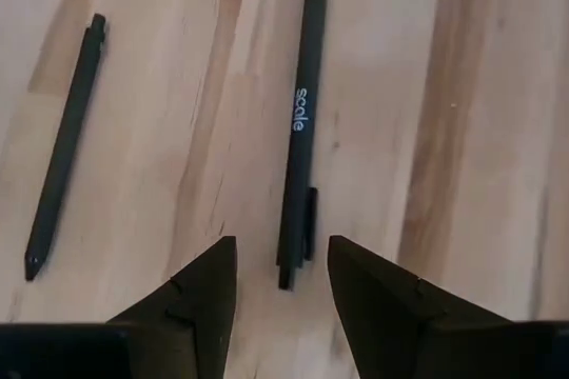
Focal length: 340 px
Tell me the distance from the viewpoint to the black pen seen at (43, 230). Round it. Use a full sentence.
The range from the camera to the black pen seen at (43, 230) is 18 centimeters.
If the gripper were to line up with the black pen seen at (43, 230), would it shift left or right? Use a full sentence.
Relative to the gripper, the black pen seen at (43, 230) is on the left.
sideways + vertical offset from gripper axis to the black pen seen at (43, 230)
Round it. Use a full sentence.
The sideways and vertical offset from the gripper's axis to the black pen seen at (43, 230) is 12 centimeters to the left and 3 centimeters down.
